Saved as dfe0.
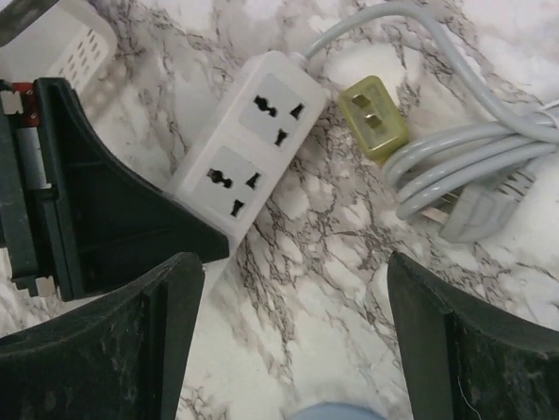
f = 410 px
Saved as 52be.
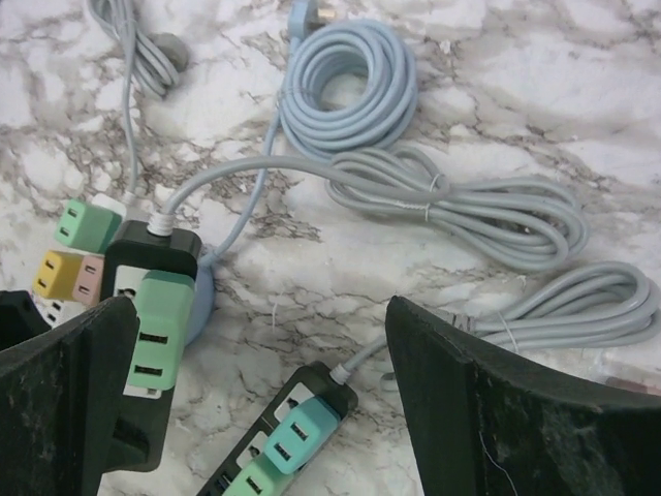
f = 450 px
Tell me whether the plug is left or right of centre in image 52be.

Left

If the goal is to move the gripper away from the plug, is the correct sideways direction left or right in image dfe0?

Left

